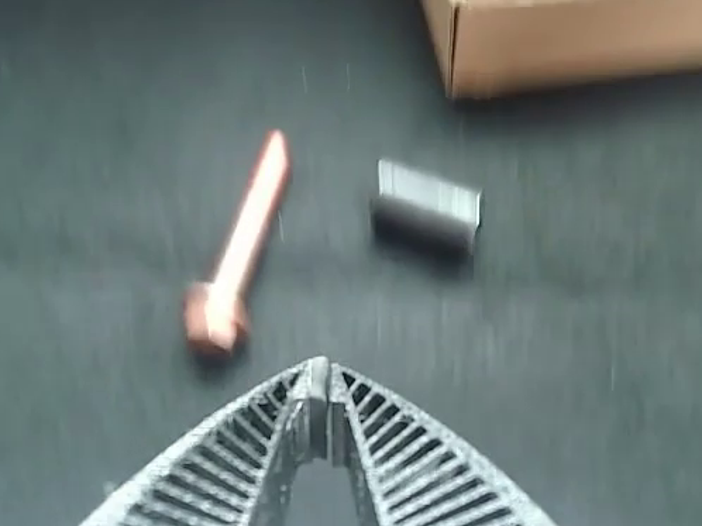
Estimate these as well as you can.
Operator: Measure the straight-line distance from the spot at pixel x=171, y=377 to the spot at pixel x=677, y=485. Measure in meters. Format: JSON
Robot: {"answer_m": 0.147}
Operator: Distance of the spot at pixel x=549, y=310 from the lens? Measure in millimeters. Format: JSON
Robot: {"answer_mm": 198}
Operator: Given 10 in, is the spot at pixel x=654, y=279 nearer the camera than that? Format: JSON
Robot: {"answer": true}
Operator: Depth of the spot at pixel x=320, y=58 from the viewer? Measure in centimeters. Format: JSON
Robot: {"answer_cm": 24.9}
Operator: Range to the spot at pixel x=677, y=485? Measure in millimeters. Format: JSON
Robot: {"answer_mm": 174}
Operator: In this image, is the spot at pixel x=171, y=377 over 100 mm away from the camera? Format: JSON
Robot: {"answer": true}
